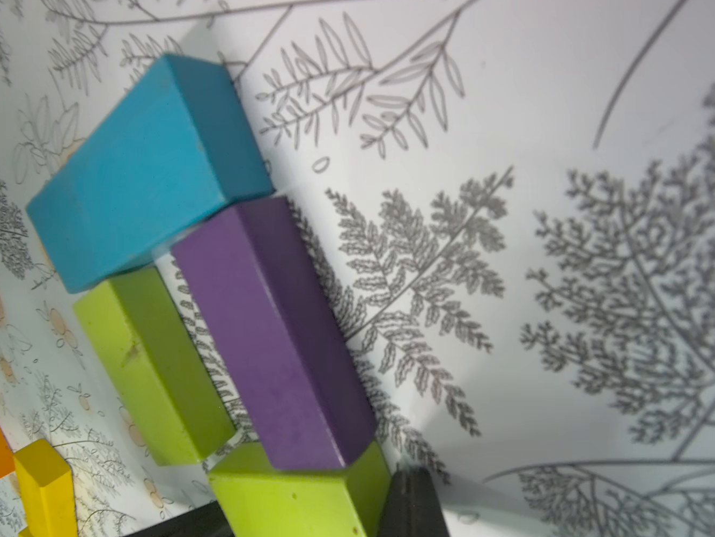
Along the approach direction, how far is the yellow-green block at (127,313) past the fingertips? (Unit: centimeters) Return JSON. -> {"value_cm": 2.9}
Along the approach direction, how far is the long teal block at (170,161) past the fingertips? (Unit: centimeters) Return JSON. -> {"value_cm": 1.8}
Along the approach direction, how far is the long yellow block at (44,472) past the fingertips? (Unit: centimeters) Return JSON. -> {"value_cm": 7.9}
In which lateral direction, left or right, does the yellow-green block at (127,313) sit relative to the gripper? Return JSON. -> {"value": "left"}
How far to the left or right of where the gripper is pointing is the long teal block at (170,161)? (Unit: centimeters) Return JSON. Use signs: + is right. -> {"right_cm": -5.2}
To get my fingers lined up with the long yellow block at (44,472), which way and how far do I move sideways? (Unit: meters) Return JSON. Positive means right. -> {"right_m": -0.213}
